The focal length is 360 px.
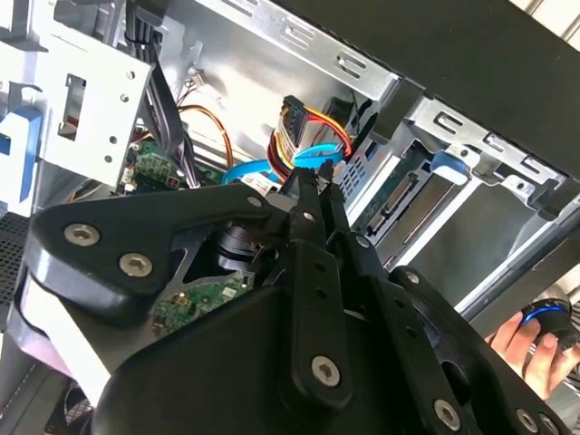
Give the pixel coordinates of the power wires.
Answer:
(337, 129)

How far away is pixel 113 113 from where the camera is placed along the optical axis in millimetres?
149

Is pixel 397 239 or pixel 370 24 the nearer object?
pixel 370 24

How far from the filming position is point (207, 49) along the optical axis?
0.283m

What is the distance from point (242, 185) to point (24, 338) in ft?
0.228

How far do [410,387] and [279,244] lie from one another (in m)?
0.059

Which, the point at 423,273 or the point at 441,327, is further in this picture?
the point at 423,273

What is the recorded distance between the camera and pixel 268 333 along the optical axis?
0.073 m

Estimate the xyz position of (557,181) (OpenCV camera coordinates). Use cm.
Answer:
(12.1, -1.5, 16.0)

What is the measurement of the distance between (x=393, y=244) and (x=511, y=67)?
100 millimetres

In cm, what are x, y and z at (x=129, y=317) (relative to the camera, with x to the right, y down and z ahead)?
(-3.0, 1.9, 6.7)

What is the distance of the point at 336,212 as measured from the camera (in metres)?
0.144

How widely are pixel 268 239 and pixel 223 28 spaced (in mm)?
224

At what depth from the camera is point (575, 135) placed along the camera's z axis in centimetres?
14.1

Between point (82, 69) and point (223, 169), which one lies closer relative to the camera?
point (82, 69)

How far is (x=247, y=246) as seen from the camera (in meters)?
0.111

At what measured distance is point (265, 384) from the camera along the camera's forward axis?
2.47 inches

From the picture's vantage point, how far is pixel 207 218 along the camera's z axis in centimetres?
9.5
